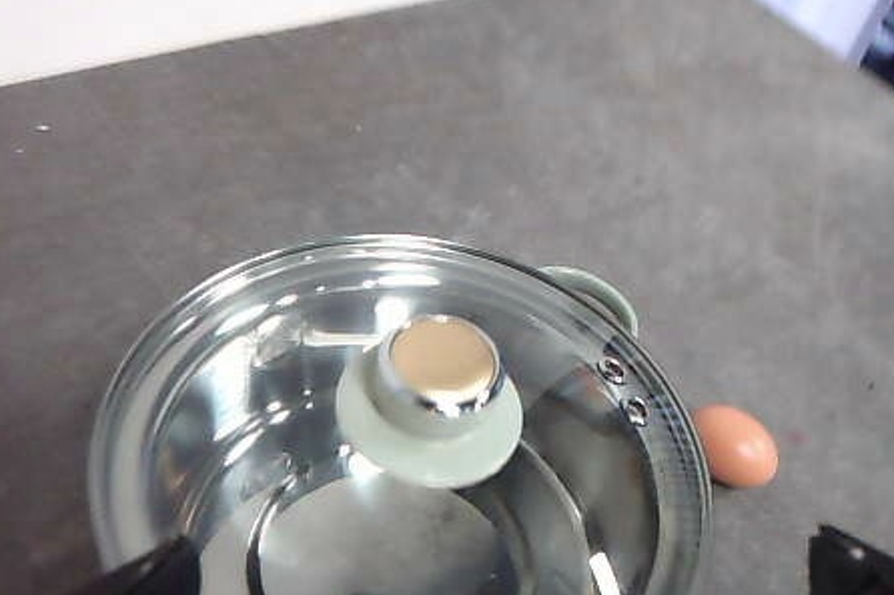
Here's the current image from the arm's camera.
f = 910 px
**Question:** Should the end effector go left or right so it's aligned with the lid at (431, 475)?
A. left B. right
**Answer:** A.

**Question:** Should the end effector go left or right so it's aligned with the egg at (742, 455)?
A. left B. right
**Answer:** B.

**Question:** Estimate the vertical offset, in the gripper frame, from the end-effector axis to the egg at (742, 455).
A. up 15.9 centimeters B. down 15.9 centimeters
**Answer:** B.

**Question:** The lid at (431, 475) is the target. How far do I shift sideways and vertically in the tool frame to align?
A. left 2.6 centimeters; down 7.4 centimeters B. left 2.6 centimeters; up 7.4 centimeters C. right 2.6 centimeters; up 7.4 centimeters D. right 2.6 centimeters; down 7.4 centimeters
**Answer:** A.

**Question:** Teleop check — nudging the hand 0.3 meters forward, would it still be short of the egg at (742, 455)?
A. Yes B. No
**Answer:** A.

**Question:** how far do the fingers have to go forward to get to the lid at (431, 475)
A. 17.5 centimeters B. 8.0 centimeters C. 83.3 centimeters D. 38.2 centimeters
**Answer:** A.

